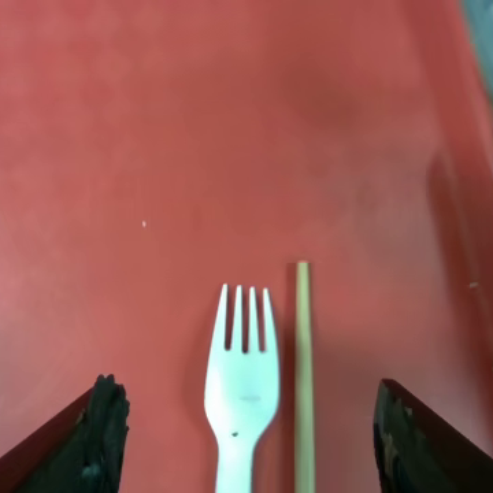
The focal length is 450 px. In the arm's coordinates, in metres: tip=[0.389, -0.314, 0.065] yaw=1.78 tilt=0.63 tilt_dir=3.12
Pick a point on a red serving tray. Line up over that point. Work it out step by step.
Red serving tray: pixel (91, 158)
Spot straight below the gripper: (219, 370)
Gap right in the picture ≈ -0.048 m
Gap up in the picture ≈ 0.075 m
Picture right, in the arm's axes = (cos(yaw), sin(yaw)) = (cos(1.78), sin(1.78)) = (-0.208, 0.978)
Picture up, in the arm's axes = (-sin(yaw), cos(yaw)) = (-0.978, -0.208)
Move = gap right × picture right + gap up × picture up = -0.048 × (-0.208, 0.978) + 0.075 × (-0.978, -0.208) = (-0.063, -0.063) m
New position = tip + move = (0.389, -0.314) + (-0.063, -0.063) = (0.326, -0.377) m
Length of the move = √((-0.063)² + (-0.063)²) = 0.089 m
Already lined up (within 0.02 m)? 0.089 ≥ 0.02, so no
